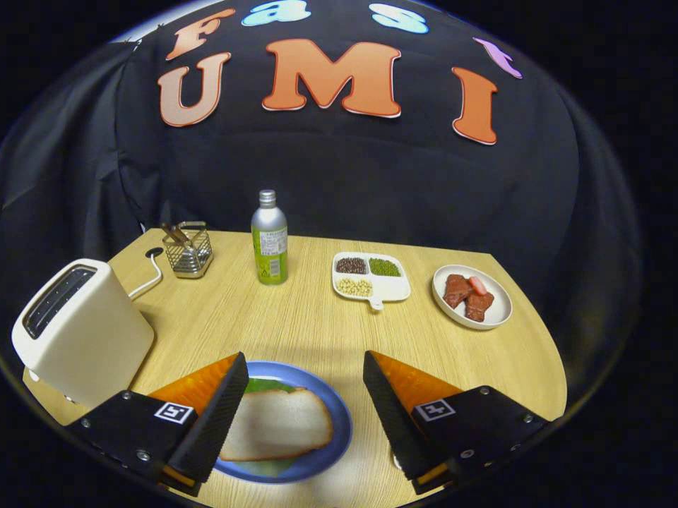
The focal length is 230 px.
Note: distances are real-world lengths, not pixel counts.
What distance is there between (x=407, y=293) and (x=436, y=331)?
10.8 cm

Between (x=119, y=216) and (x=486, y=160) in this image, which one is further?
(x=119, y=216)

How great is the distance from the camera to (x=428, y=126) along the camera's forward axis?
495 mm

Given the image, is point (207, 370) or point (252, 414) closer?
point (207, 370)

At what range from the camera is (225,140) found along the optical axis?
1.806 feet

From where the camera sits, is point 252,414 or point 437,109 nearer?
point 252,414

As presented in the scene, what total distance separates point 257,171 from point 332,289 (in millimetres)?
451

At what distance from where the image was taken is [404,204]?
0.638 meters

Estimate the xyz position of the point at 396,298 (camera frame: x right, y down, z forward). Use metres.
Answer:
(0.111, 0.094, 0.423)

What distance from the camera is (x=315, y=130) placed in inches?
20.79

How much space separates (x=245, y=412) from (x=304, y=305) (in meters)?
0.238

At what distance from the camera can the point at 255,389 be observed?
220 millimetres

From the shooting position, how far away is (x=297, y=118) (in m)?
0.509

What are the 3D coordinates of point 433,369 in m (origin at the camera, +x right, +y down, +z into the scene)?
(0.151, 0.194, 0.288)

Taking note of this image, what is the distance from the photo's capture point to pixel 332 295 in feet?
1.402

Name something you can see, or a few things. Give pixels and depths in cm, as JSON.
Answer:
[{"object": "blue plate", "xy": [335, 408], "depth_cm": 20.8}, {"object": "greens", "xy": [265, 386], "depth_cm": 22.9}]

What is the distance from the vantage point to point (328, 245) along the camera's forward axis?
0.605 m

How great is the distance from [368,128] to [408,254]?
1.304 feet
